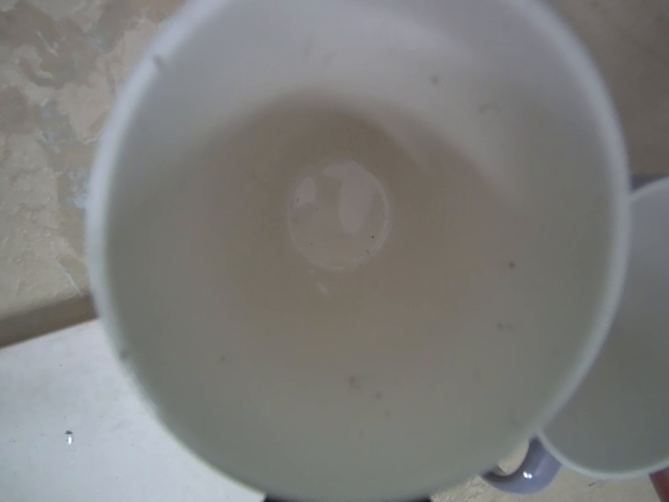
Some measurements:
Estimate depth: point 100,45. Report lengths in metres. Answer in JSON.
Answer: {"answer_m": 0.126}
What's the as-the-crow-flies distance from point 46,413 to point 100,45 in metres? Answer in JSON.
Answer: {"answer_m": 0.171}
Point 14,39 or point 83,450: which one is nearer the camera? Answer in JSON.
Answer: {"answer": "point 14,39"}
